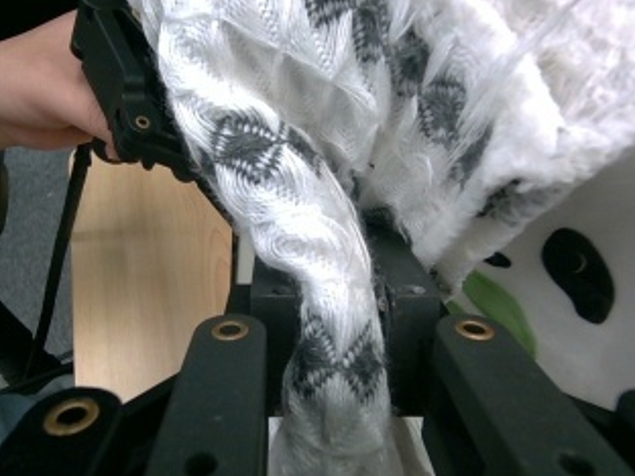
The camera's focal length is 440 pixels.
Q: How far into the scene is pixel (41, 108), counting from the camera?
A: Somewhere near 211 millimetres.
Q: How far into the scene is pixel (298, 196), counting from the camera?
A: Somewhere near 76 millimetres.
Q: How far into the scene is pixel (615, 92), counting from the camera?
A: Somewhere near 75 millimetres.
